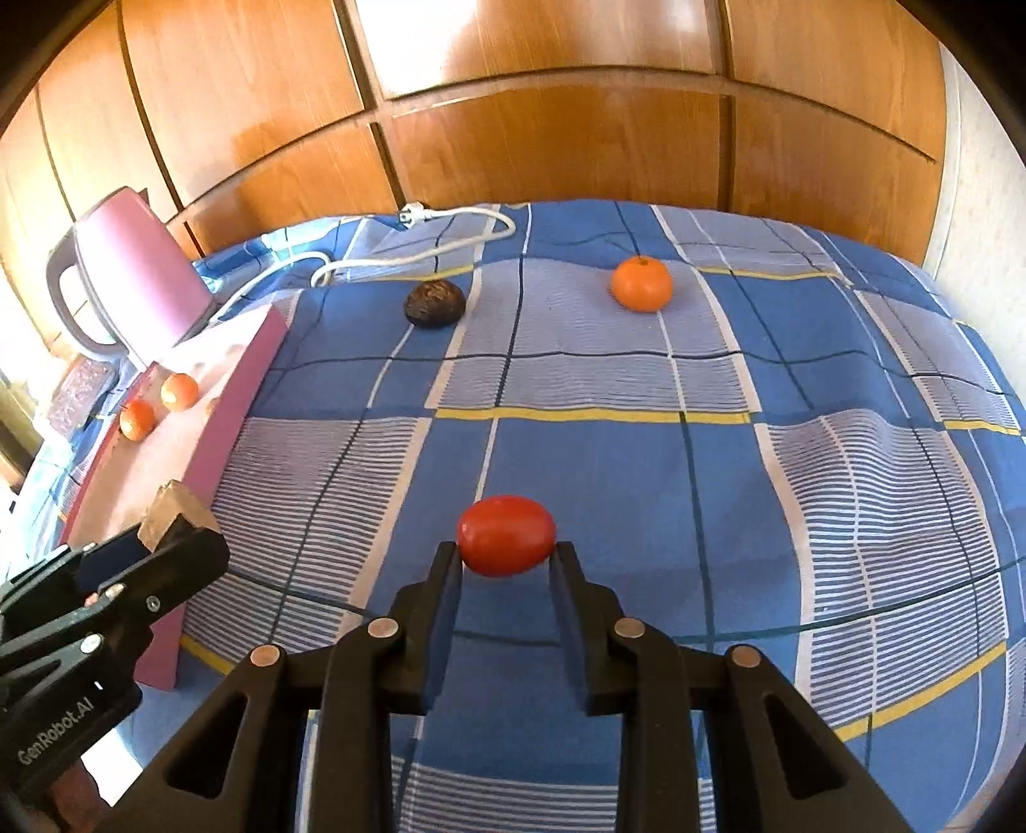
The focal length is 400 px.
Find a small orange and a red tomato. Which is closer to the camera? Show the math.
Small orange: pixel (642, 284), depth ≈ 21.9 cm
Red tomato: pixel (507, 533), depth ≈ 11.4 cm
Depths: 11.4 < 21.9
Answer: red tomato
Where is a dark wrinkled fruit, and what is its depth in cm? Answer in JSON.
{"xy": [433, 305], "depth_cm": 25.0}
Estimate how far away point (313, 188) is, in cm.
38.6
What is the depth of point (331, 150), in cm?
34.5
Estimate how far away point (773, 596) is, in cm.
11.0
